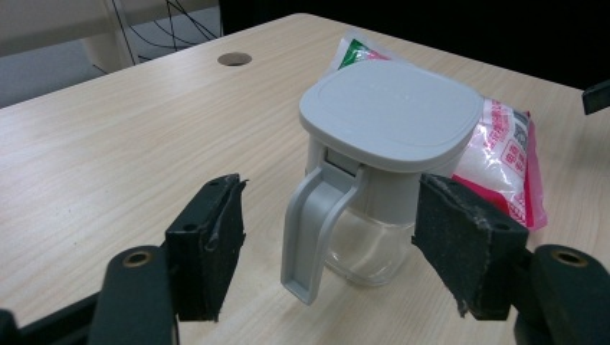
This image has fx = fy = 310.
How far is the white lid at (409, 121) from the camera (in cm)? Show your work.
Real span ≈ 7.3 cm
Edge pixels: (313, 88), (466, 141)
Span in pixels = √((466 − 313)² + (141 − 88)²) = 162 px
Depth = focal length × real span / span in pixels = 310 × 7.3 / 162 = 14.0 cm
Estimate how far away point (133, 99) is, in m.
0.359
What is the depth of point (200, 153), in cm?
29.2
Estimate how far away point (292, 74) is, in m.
0.420
